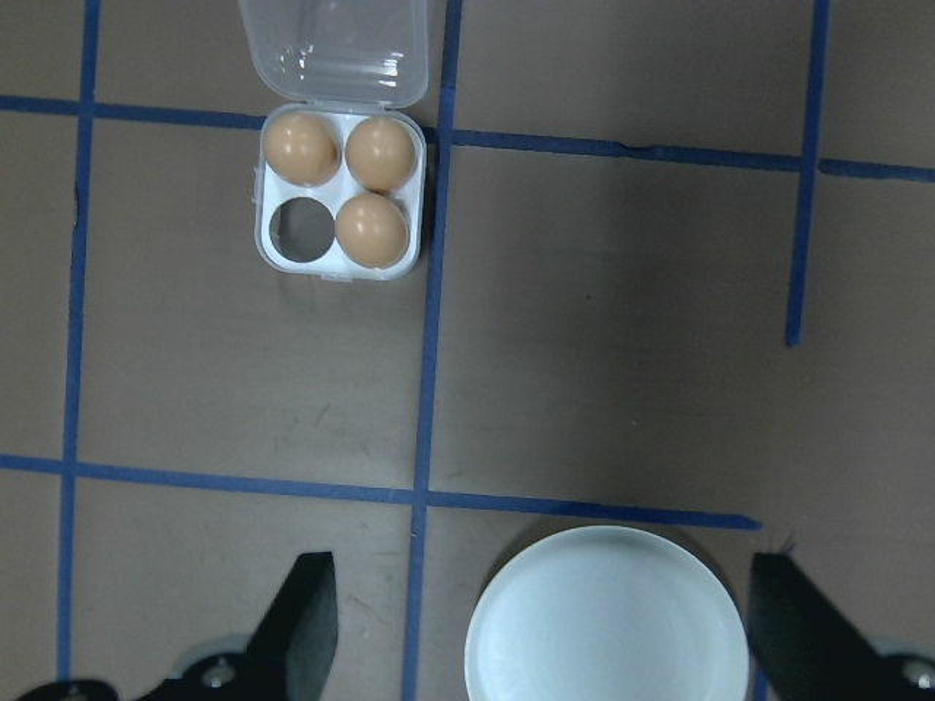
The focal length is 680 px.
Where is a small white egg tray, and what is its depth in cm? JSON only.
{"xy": [273, 190], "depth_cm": 41.3}
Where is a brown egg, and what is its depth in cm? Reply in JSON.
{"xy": [300, 149], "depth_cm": 39.0}
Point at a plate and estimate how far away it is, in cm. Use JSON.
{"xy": [602, 612], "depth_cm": 44.2}
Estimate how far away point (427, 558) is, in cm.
45.0
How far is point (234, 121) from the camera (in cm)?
44.1
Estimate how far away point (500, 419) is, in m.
0.45
